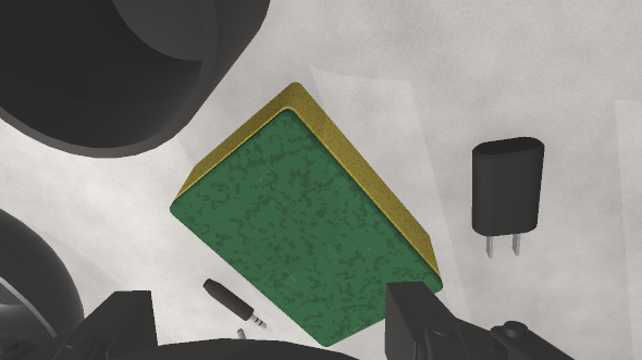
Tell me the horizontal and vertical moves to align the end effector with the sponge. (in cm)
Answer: 1.2 right / 1.1 up
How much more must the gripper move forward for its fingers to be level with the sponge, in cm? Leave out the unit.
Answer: 6.7
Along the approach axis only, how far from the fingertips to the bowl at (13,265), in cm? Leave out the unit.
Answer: 6.9
